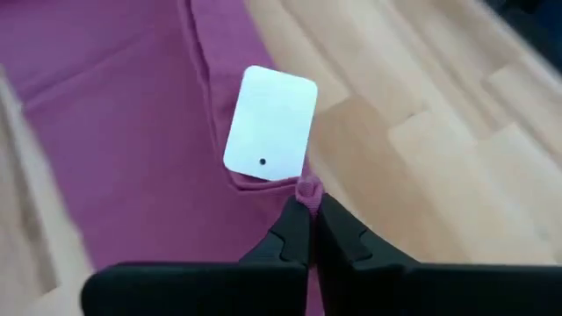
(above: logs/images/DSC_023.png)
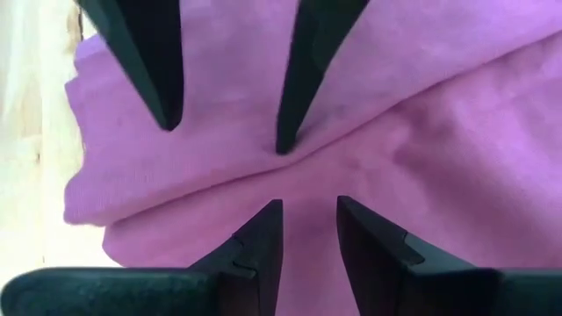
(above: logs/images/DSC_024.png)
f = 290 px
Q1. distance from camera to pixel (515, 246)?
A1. about 4.3 in

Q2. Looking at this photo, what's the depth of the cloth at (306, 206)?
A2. about 4.9 in

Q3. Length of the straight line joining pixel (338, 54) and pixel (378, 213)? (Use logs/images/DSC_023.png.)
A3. about 4.9 in

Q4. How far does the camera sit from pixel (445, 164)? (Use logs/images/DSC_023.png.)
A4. about 7.6 in

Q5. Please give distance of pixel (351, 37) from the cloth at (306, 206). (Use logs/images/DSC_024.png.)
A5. about 3.3 in

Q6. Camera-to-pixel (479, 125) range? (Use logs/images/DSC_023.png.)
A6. about 8.0 in

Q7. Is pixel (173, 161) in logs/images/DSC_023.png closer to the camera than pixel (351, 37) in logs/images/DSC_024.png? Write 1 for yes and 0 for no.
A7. 0

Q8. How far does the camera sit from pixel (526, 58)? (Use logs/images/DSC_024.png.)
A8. about 5.1 in

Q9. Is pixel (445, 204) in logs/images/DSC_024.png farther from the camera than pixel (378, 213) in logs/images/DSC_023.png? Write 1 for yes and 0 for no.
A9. 0

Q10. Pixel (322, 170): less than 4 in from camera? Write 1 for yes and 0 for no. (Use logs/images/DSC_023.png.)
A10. 0

